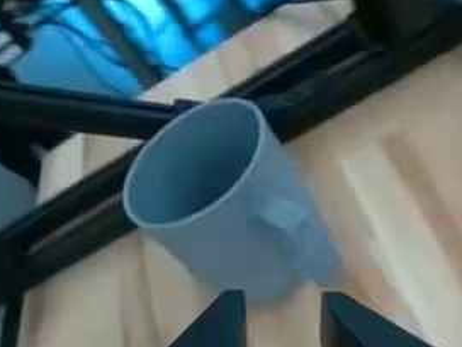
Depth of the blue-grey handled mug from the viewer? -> 10.1 inches.
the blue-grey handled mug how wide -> That'd be about 2.9 inches.
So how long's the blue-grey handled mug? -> Estimated 4.4 inches.
